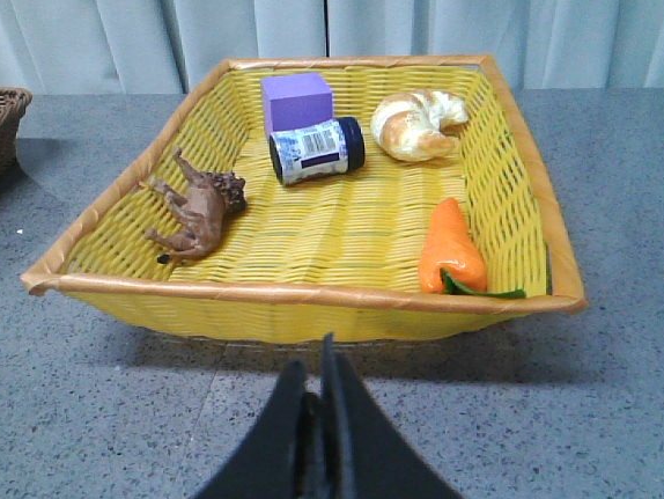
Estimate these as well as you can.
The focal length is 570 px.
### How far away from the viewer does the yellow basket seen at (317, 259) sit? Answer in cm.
About 41.2 centimeters.

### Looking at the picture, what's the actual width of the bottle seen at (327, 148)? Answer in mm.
About 43 millimeters, judging by the image.

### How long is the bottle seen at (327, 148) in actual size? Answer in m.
close to 0.080 meters

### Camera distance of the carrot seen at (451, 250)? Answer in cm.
It's roughly 34.5 centimeters from the lens.

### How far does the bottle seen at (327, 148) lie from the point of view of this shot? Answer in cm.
48.9 centimeters, roughly.

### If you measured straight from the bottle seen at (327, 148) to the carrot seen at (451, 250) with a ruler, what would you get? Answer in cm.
They're about 18.2 centimeters apart.

